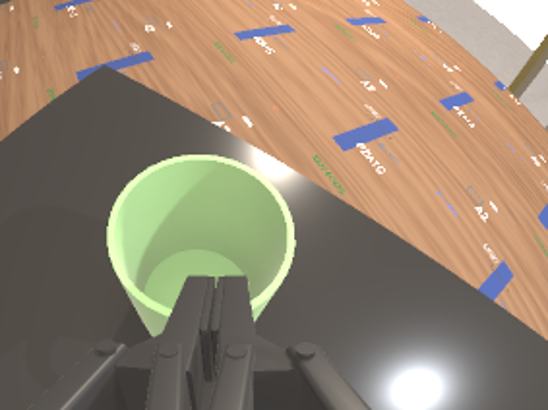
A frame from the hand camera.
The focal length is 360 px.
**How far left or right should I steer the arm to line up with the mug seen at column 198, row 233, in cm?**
Left 2.0 cm

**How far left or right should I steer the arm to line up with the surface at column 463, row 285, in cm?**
Right 19.7 cm

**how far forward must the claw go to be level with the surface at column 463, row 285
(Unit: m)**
0.128 m

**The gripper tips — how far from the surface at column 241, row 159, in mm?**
193 mm

